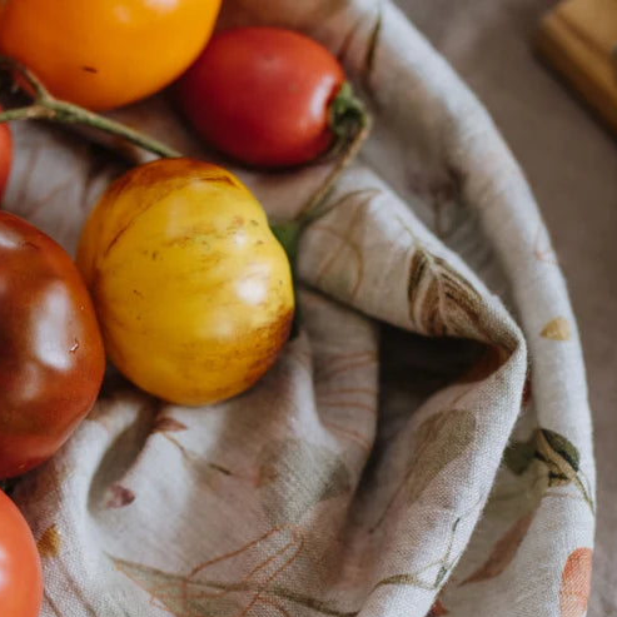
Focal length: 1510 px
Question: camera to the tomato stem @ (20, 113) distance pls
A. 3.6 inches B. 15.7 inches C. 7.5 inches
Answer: B

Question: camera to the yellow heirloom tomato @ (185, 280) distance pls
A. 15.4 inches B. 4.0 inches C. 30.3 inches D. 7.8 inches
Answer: A

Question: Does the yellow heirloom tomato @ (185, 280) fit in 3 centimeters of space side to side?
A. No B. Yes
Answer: A

